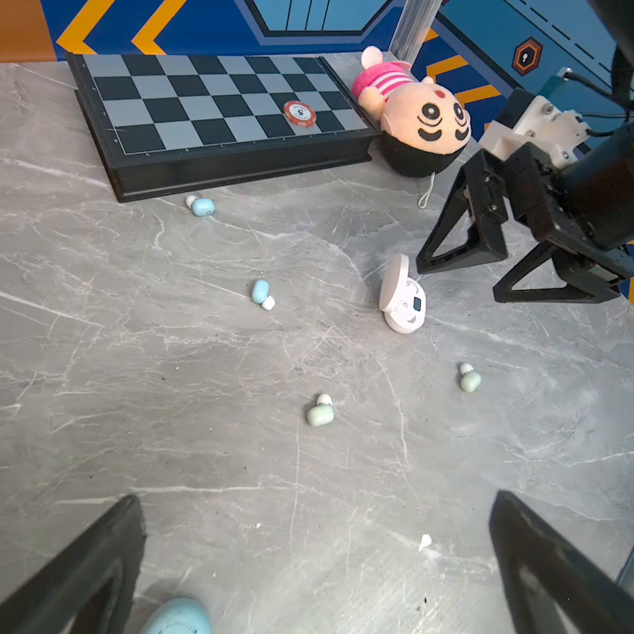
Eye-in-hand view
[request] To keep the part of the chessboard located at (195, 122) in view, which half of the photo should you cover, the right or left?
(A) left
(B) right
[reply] B
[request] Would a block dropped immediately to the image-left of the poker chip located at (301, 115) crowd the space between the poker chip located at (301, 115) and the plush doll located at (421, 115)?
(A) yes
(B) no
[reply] B
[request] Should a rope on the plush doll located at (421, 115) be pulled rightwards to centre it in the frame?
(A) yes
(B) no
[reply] B
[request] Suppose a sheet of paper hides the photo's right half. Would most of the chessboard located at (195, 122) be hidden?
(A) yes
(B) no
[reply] B
